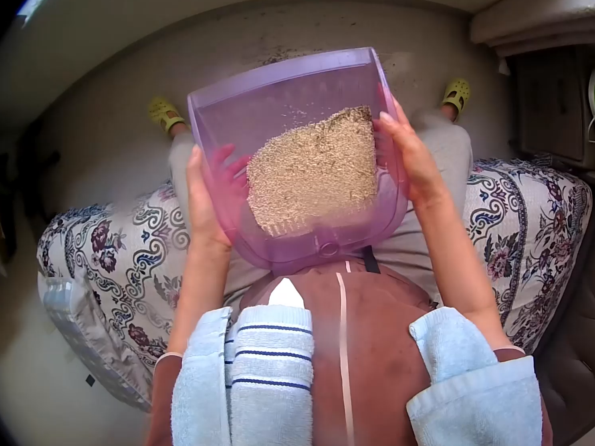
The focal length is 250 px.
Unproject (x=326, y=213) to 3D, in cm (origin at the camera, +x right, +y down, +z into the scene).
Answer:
(4.1, -1.3, 34.9)

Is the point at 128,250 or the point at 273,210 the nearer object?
the point at 273,210

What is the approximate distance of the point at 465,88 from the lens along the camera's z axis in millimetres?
638

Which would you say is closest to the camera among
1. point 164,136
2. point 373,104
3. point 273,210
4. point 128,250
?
point 373,104

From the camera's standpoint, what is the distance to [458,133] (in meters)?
0.388

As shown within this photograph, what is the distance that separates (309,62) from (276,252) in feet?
0.941

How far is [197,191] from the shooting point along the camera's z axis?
267 mm

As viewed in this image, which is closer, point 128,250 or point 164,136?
point 128,250

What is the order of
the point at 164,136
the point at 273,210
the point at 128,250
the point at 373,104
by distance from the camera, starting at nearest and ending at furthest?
the point at 373,104, the point at 273,210, the point at 128,250, the point at 164,136

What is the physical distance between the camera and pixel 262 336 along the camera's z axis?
0.165m

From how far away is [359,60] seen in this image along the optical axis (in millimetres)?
272

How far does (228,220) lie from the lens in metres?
0.288

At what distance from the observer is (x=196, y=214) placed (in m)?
0.269

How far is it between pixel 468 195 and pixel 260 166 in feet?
1.424

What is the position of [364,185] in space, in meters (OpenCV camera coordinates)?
(0.091, -0.052, 0.328)

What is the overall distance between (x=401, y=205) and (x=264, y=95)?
0.749 ft

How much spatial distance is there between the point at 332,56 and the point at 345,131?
0.109 meters

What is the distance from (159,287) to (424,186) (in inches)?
22.40

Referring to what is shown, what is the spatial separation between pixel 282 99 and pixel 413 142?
0.173 m

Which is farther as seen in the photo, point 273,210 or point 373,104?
point 273,210

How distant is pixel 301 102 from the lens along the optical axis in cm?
29.8

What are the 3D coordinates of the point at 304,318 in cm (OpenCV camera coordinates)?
(0.4, 7.5, 18.3)

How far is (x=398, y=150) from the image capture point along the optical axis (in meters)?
0.265
